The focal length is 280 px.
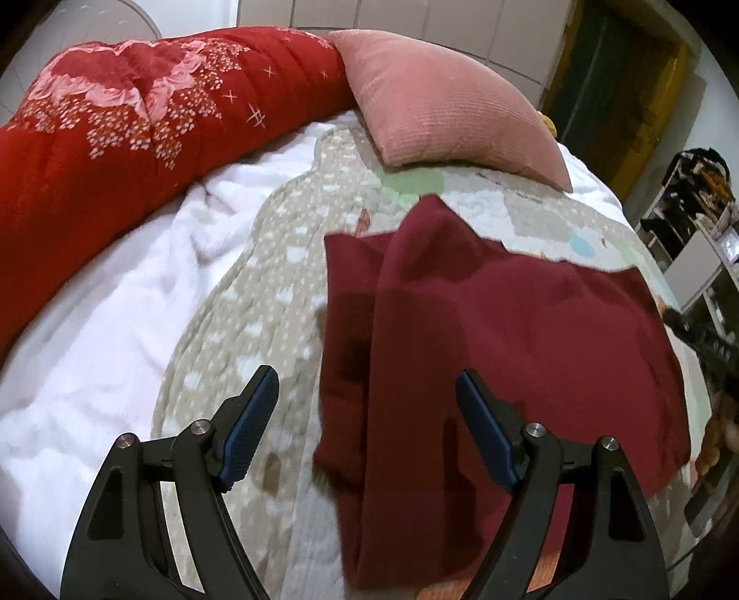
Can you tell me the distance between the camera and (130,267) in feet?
0.610

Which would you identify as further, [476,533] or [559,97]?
[559,97]

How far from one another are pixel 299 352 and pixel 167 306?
104 mm

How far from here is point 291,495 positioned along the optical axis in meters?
0.118

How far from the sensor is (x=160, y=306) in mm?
169

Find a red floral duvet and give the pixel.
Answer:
[138,120]

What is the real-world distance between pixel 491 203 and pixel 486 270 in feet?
0.509

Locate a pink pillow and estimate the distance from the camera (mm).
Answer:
(443, 106), 267 mm

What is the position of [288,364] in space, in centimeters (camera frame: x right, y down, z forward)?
(-4.6, 3.8, 16.3)

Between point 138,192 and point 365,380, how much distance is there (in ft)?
0.804

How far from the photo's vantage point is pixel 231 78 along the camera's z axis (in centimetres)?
22.7

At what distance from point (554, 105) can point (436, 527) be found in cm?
318.8

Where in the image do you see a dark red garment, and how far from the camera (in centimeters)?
(508,350), 16.8 centimeters

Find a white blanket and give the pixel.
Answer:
[93,350]

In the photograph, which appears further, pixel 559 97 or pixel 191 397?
pixel 559 97

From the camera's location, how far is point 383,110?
0.937 feet

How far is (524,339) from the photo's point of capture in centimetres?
17.6

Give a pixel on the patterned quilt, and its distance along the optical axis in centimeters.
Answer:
(259, 295), 18.4 centimeters

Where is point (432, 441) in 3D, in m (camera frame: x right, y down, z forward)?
(0.033, 0.069, 0.126)

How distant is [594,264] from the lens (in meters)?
0.284

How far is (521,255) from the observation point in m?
0.221

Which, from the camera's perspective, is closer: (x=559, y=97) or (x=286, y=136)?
(x=286, y=136)
